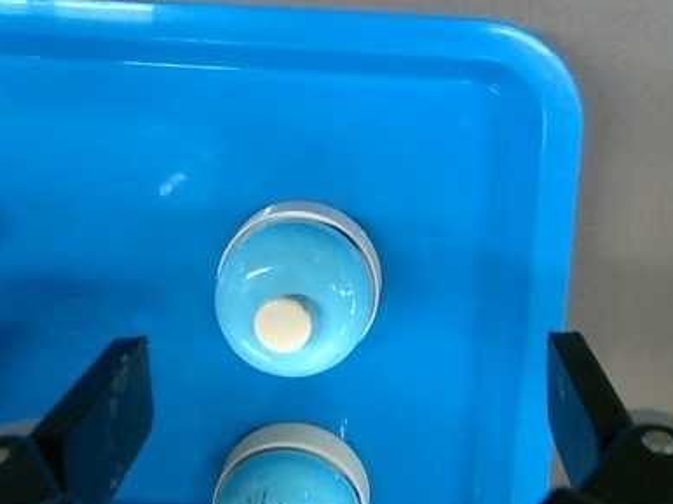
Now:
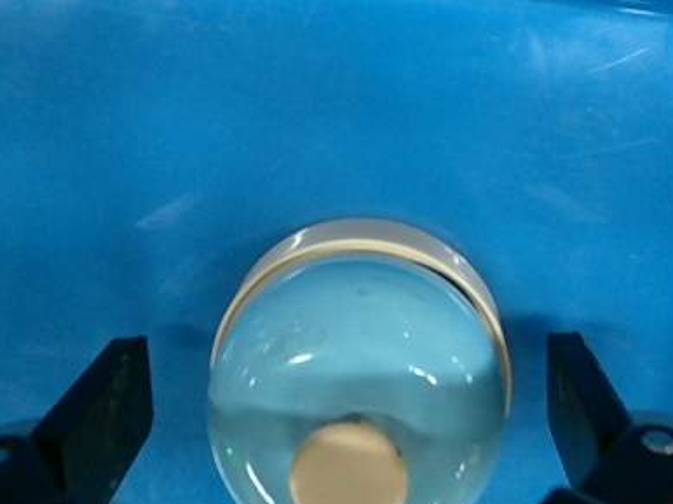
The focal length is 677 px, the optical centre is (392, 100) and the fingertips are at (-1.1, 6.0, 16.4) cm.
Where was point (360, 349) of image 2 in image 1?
[291, 265]
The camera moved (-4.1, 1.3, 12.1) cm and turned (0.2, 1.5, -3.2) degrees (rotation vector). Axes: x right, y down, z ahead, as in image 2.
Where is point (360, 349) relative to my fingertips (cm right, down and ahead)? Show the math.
Same point in image 1: (291, 265)
Lens distortion: small
With the camera's turn undone = (291, 265) rotated by (-0.2, -1.5, 3.2) degrees = (264, 262)
Disparity in x = 264 − 360 = -96 px
Pixels from centre = 264 − 392 = -128 px
Depth = (focal length × move right − pixels from centre × move ahead) / disparity = (677 × (-4.1) − (-128) × 12.1) / (-96) = (-2775.7 − (-1548.8)) / (-96) = -1226.9 / (-96) = 12.8 cm
Right of the camera = (x − centre x) × depth / focal length = (360 − 392) × 12.8 / 677 = -0.6 cm
Down from the camera = (y − centre y) × depth / focal length = (349 − 100) × 12.8 / 677 = 4.7 cm
From the fingertips = (right, down, depth) − fingertips = (-0.6, 4.7, 12.8) − (-1.1, 6.0, 16.4) = (0.5, -1.3, -3.6) cm
Is that point where the fingertips would close? maybe
